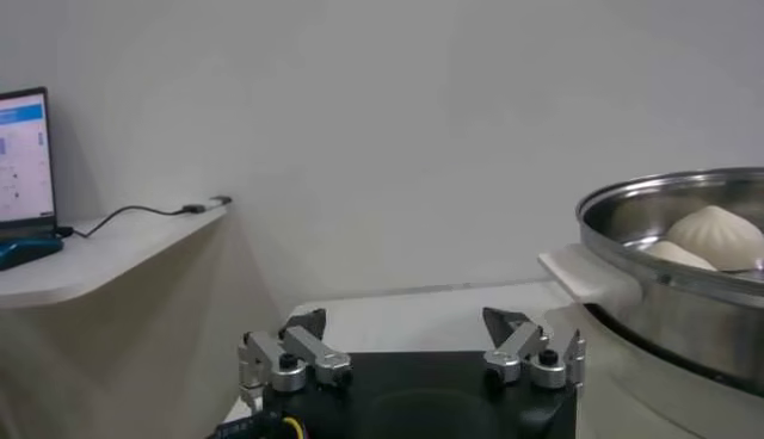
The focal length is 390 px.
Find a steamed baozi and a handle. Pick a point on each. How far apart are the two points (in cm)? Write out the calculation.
Steamed baozi: at (718, 235), depth ≈ 36.4 cm
Handle: at (592, 280), depth ≈ 29.1 cm
Offset in the image plane ≈ 16.0 cm
Depth offset = 36.4 - 29.1 = 7.3 cm
Straight-line distance = sqrt(offset in the image plane^2 + depth offset^2) = sqrt(16.0^2 + 7.3^2) = 17.6 cm
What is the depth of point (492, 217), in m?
0.679
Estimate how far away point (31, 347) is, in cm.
85.4
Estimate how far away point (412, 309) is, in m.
0.666
